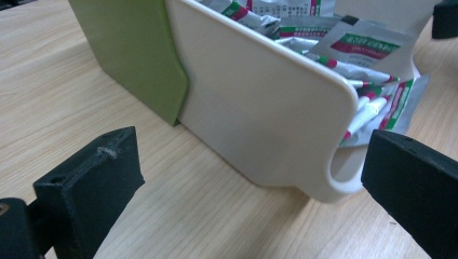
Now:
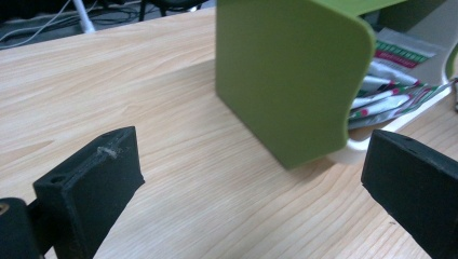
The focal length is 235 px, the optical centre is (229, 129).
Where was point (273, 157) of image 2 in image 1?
[157, 116]
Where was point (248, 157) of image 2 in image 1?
[131, 120]
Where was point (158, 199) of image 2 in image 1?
[30, 179]
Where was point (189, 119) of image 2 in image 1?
[70, 96]
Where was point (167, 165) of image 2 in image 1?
[43, 145]
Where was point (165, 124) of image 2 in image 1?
[43, 106]
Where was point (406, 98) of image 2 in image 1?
moved
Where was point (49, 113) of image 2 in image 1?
out of view
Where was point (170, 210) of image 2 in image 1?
hidden
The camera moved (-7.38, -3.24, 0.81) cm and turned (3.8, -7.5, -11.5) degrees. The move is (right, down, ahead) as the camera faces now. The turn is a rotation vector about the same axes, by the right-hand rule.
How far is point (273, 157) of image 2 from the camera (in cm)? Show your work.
Match in image 1: (157, 116)
Lens distortion: small
Corrected for the turn = (157, 116) rotated by (-3.8, 7.5, 11.5) degrees = (192, 121)
Shift in x = 192 − 273 = -81 px
Pixels from centre = 192 − 229 = -37 px
Depth = (focal length × move right − pixels from centre × move ahead) / shift = (235 × (-7.38) − (-37) × 0.81) / (-81) = (-1734.3 − (-29.97)) / (-81) = -1704.33 / (-81) = 21.0 cm
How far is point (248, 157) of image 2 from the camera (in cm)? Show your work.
Match in image 1: (131, 120)
Lens distortion: small
Corrected for the turn = (131, 120) rotated by (-3.8, 7.5, 11.5) degrees = (167, 120)
Shift in x = 167 − 248 = -81 px
Pixels from centre = 167 − 229 = -62 px
Depth = (focal length × move right − pixels from centre × move ahead) / shift = (235 × (-7.38) − (-62) × 0.81) / (-81) = (-1734.3 − (-50.22)) / (-81) = -1684.08 / (-81) = 20.8 cm
